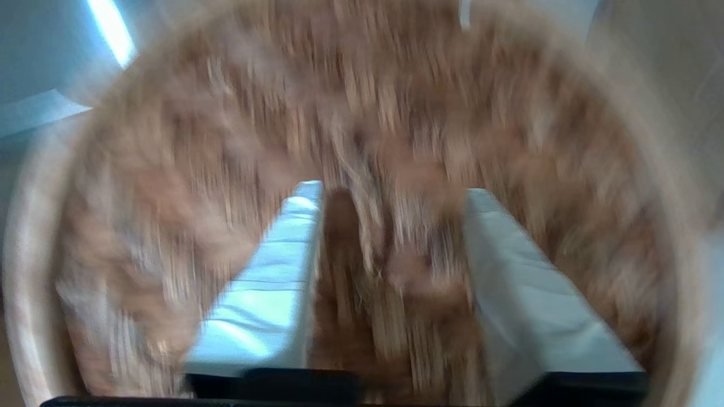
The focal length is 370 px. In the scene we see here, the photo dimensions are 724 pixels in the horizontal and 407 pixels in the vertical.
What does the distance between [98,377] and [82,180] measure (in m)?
0.082

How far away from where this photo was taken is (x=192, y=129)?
162mm

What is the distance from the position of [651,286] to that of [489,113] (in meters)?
0.097

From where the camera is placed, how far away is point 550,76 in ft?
0.531

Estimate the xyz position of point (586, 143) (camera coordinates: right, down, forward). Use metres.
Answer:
(0.097, -0.028, 0.157)

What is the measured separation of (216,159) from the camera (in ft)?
0.522

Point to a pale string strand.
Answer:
(367, 249)

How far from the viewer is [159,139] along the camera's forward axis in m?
0.161

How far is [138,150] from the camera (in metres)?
0.160

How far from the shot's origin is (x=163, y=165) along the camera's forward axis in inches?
6.24

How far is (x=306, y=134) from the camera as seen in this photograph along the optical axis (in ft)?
0.529

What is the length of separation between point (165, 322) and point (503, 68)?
0.180 meters

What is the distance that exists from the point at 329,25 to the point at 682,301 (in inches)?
7.33

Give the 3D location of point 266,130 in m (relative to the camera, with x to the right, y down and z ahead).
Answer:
(-0.043, -0.034, 0.162)

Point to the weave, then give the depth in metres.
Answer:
(509, 113), 0.160 metres

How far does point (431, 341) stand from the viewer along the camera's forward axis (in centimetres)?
14.3
